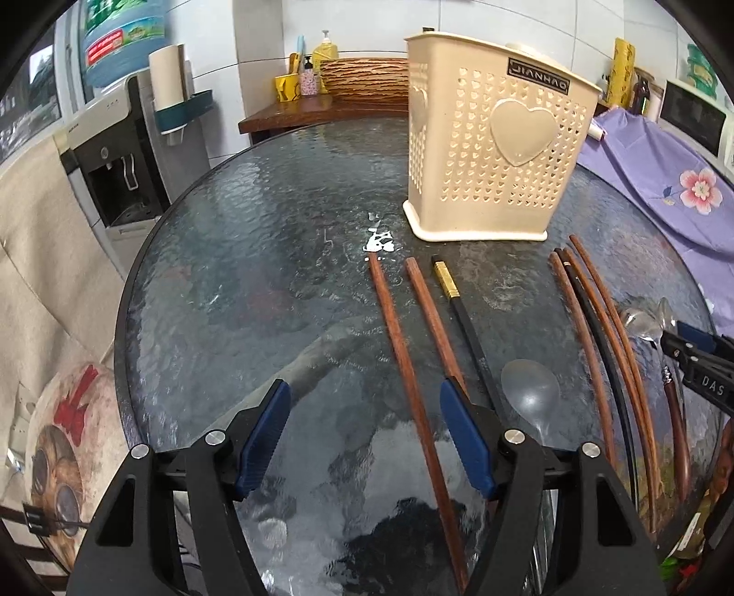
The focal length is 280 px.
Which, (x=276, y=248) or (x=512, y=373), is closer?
(x=512, y=373)

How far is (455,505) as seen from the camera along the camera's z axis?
0.099 m

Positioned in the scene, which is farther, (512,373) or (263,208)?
(263,208)

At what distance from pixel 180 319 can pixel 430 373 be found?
16.9cm

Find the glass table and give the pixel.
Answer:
(239,257)

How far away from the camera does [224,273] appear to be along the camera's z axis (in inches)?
7.72

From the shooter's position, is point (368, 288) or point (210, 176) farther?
point (210, 176)

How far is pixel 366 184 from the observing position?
0.922 ft

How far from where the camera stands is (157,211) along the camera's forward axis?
0.579 m

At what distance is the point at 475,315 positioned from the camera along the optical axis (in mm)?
168

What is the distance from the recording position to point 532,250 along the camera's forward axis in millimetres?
213

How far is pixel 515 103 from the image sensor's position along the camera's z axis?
123 millimetres

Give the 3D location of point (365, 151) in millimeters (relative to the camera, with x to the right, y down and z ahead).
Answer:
(-2, -221, 354)

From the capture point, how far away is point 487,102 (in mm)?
125

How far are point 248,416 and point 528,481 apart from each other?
8.5cm

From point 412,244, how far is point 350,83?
2.123 ft

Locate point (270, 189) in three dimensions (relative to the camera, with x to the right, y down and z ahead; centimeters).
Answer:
(-10.8, -13.5, 28.4)

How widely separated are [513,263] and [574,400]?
0.381ft
